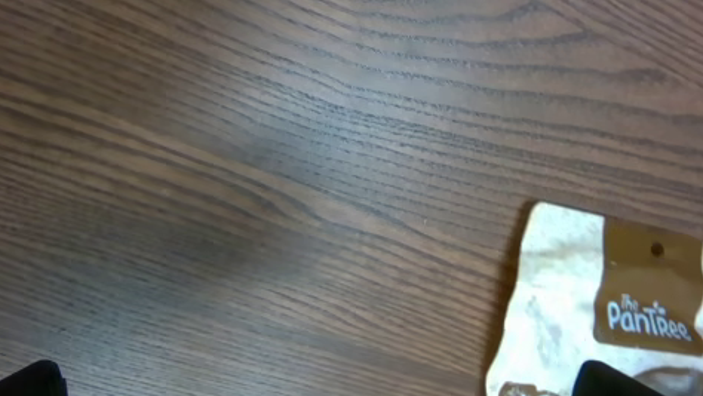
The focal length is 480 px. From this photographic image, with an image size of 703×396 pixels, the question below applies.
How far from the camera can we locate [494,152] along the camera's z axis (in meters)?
0.26

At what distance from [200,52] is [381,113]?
88 mm

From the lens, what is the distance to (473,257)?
26.4 centimetres

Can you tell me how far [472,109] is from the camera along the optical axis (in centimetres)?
24.8

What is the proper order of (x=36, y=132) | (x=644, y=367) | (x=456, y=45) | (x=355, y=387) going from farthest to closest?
(x=644, y=367) → (x=355, y=387) → (x=456, y=45) → (x=36, y=132)

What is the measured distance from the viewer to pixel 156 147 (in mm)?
212

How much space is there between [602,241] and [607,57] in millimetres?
99

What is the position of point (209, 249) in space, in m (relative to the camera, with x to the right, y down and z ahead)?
(-0.069, 0.025, 0.227)

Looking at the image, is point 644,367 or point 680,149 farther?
point 644,367

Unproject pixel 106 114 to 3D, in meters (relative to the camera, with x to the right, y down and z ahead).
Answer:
(-0.108, -0.037, 0.204)

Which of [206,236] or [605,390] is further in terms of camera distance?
[206,236]

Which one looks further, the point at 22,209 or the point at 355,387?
the point at 355,387

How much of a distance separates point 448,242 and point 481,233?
0.74 inches

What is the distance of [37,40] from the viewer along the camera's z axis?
192mm

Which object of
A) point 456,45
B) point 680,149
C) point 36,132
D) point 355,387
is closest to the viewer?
point 36,132

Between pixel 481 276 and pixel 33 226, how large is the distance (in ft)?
0.74

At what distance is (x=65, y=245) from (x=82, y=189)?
0.03 meters

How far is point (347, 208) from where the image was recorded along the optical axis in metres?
0.24

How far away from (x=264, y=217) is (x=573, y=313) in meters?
0.19

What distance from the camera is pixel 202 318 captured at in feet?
0.76

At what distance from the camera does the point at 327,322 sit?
250 mm

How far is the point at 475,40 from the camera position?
24.2 cm

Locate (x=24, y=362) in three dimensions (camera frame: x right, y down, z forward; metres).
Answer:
(-0.157, 0.079, 0.214)
